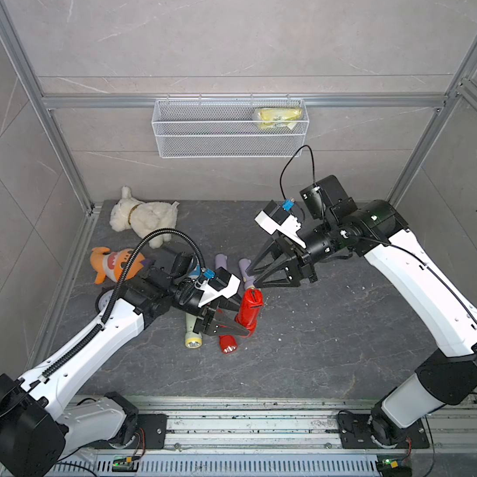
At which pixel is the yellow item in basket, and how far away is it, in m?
(271, 117), 0.864 m
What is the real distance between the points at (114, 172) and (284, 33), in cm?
71.2
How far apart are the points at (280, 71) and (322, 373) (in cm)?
82.4
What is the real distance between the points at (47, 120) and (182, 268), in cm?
70.5
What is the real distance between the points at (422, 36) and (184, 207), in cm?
87.8
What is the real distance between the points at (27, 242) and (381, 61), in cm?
110.5
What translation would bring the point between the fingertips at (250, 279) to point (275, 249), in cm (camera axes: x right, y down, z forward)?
4.6, -5.3, 1.2
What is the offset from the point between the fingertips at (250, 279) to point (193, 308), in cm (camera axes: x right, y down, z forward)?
-10.7, 6.0, 3.9
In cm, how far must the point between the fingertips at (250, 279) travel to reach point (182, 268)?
13.2
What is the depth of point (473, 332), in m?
0.421
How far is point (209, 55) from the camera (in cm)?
85.5
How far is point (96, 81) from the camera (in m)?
0.909
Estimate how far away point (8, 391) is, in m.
0.404
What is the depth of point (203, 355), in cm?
87.0
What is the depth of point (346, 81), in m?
0.907
